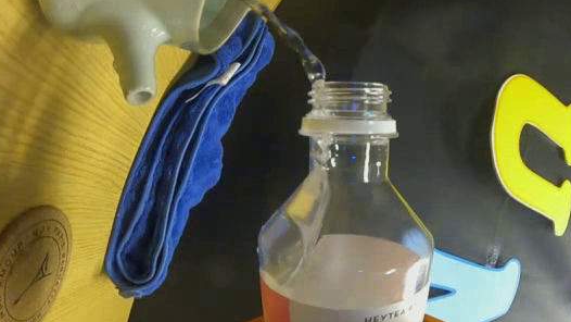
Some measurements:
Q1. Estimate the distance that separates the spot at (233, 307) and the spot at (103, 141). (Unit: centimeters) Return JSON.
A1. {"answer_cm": 35.1}

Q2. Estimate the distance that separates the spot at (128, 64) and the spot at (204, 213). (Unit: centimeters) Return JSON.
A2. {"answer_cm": 41.5}

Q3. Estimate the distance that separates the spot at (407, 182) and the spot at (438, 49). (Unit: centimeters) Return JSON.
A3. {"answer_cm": 27.1}

